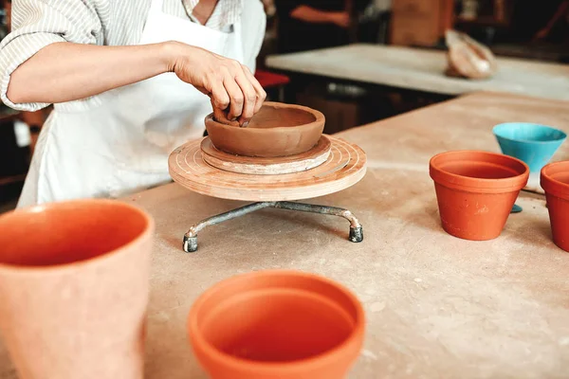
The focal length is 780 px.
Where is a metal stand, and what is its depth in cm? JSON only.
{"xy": [275, 205], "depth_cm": 107.5}
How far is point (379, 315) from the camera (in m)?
0.872
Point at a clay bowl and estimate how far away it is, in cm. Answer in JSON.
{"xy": [269, 132], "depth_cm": 98.0}
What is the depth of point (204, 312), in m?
0.707
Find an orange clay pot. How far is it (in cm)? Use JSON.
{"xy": [476, 191], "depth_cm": 97.8}
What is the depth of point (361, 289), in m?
0.914
